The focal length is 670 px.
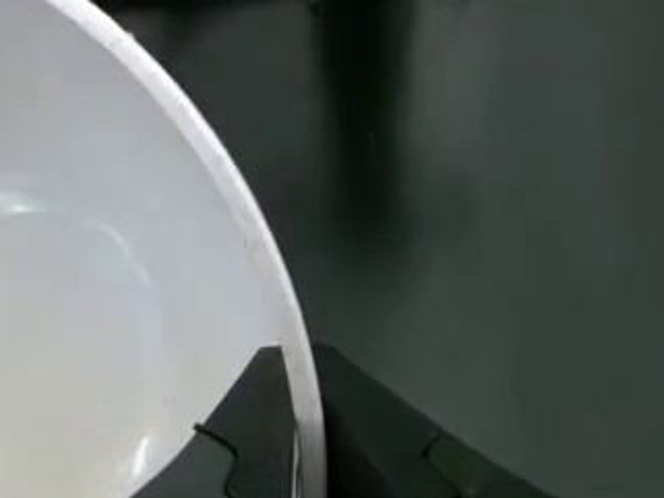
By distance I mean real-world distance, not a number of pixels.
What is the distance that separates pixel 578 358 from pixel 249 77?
0.993 ft

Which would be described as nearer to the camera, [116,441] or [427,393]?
[116,441]

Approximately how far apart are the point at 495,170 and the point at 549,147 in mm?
36

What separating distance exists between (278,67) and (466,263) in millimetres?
219

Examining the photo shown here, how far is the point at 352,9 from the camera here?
1.750 feet

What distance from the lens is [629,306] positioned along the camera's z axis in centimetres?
37.5

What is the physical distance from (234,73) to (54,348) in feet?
1.33

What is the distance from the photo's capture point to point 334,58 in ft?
1.66

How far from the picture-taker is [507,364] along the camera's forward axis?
0.36 metres

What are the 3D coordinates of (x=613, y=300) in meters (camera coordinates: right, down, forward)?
(0.146, 0.028, 0.379)

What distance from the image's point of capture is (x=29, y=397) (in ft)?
0.46

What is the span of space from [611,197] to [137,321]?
34.4cm

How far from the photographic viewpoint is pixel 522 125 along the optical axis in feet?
1.48

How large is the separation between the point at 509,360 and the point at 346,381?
293mm

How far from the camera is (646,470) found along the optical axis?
33.2cm

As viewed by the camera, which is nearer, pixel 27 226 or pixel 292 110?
pixel 27 226

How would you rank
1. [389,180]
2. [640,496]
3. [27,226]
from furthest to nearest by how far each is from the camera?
[389,180] → [640,496] → [27,226]

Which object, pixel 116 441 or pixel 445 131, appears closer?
pixel 116 441

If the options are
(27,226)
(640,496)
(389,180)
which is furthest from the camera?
(389,180)

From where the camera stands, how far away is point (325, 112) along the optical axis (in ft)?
1.57

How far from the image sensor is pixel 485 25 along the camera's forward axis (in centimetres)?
50.3

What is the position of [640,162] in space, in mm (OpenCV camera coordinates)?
(179, -51, 424)

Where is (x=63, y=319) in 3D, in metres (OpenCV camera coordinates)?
(-0.059, 0.016, 0.139)
